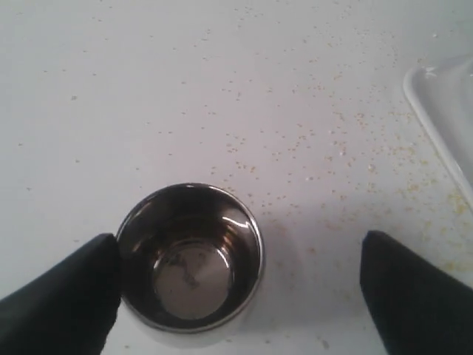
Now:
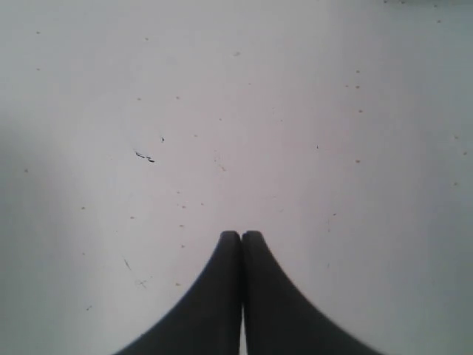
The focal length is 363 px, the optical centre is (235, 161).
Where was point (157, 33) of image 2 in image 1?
out of view
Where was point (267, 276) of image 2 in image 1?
on the gripper
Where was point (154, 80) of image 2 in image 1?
out of view
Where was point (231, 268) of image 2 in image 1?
on the gripper
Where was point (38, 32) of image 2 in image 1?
out of view
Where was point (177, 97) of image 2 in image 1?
out of view
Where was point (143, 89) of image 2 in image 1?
out of view
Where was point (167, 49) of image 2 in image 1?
out of view
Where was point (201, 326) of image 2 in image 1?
on the gripper
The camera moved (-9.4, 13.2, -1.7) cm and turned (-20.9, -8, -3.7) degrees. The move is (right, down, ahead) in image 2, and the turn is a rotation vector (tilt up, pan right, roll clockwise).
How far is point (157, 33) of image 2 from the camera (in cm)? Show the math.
Match in image 1: out of view, so can't triangulate
Estimated depth ≈ 25.7 cm
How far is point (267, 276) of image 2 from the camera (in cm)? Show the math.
Match in image 1: it moves with the camera, so can't triangulate
Estimated depth ≈ 8.7 cm
